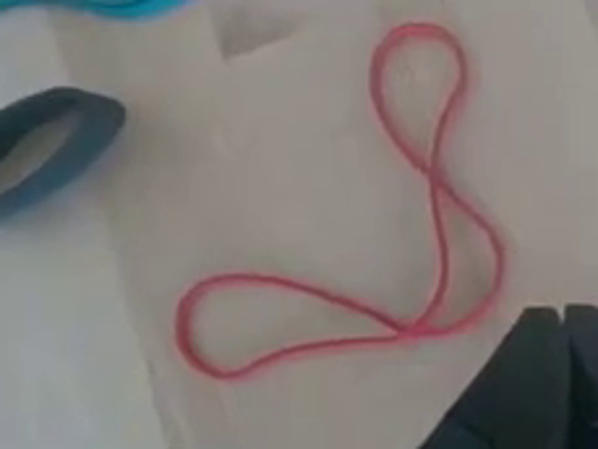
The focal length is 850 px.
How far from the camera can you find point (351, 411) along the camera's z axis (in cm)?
21.8

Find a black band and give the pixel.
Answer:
(16, 155)

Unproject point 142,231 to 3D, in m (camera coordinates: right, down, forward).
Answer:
(-0.041, 0.002, 0.243)

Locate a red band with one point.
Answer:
[442, 223]

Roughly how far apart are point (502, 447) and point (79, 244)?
19.8 cm

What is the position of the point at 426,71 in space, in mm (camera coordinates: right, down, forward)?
(34, -40, 218)

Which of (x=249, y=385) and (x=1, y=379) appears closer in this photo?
(x=249, y=385)

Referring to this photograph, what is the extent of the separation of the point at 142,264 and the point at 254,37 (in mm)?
69

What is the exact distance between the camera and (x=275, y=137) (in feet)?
0.76

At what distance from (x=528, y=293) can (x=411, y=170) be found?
0.04 m

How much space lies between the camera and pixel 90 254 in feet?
0.81

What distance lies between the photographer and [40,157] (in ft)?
0.79

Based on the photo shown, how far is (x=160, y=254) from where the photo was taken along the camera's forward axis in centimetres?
24.0

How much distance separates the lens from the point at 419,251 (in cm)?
21.5

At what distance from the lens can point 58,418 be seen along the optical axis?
247mm

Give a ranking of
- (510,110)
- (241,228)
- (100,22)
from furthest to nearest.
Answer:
(100,22)
(241,228)
(510,110)

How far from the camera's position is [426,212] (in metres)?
0.21

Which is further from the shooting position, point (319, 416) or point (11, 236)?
point (11, 236)

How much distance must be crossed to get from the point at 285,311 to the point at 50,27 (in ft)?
0.36
